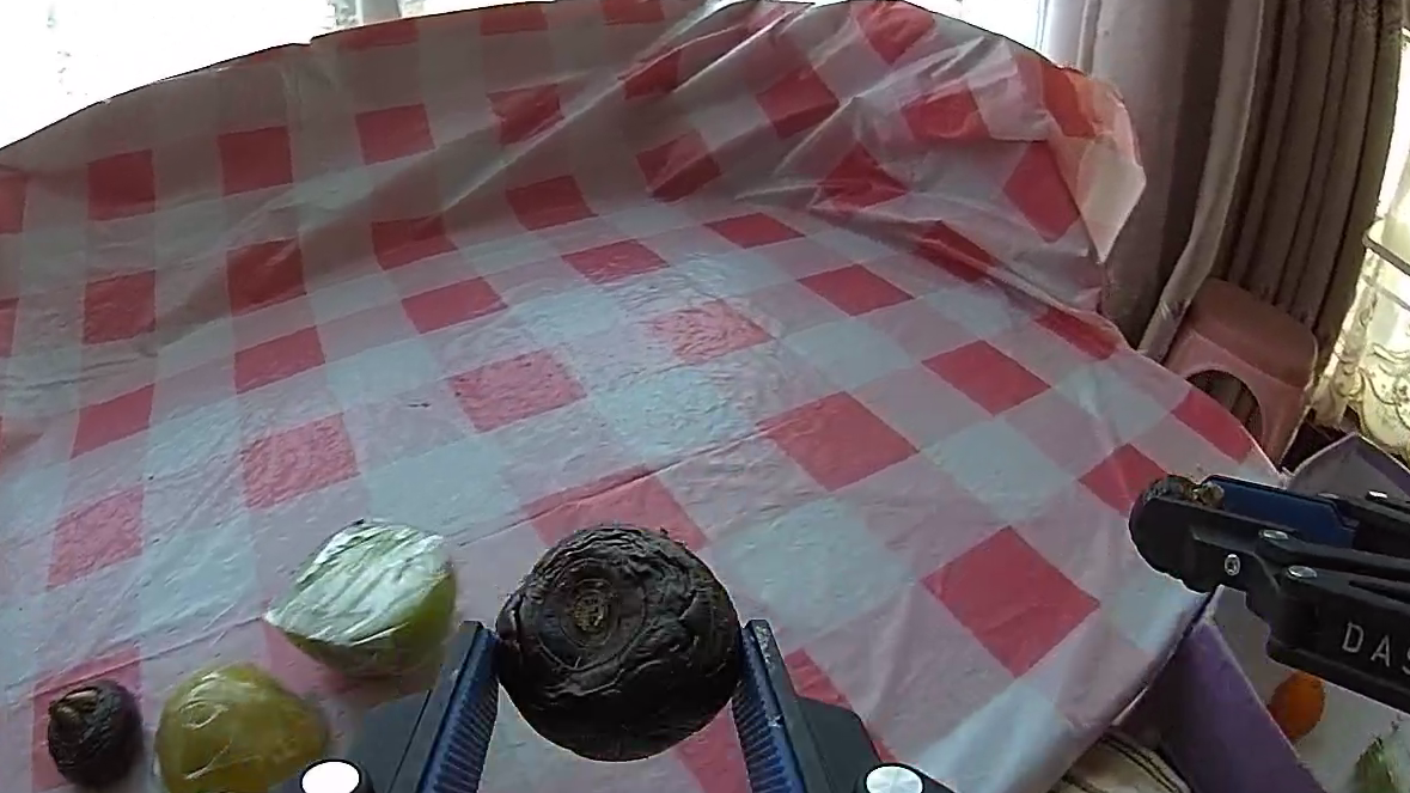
Q: which direction does the dark brown round fruit at (615, 632) need to be dragged to reach the yellow-green fruit at (237, 729), right or left? Format: JSON
A: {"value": "left"}
Q: In camera depth, does carrying the yellow-green fruit at (237, 729) to the dark brown round fruit at (615, 632) take it farther from the lens or closer to the lens? Format: JSON
A: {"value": "closer"}
Q: Is the dark brown round fruit at (615, 632) less than 0.08 meters wide? Format: JSON
A: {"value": true}
